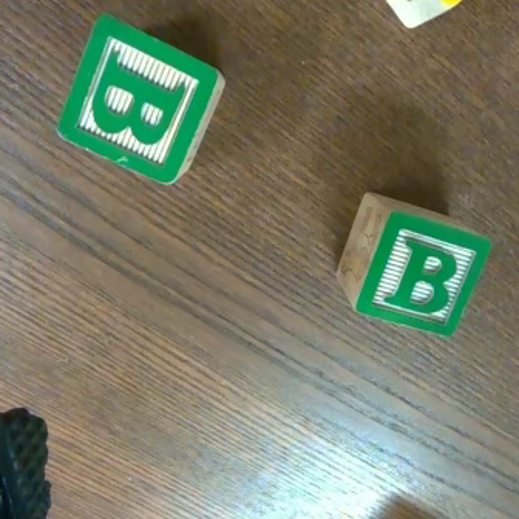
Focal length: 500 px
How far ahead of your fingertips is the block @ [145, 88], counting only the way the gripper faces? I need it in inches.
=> 2.0 inches
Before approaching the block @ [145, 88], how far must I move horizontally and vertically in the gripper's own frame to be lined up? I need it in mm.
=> Left by 34 millimeters, then up by 56 millimeters
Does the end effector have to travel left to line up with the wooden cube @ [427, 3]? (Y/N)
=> N
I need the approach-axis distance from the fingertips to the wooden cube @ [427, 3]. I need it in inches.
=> 2.7 inches
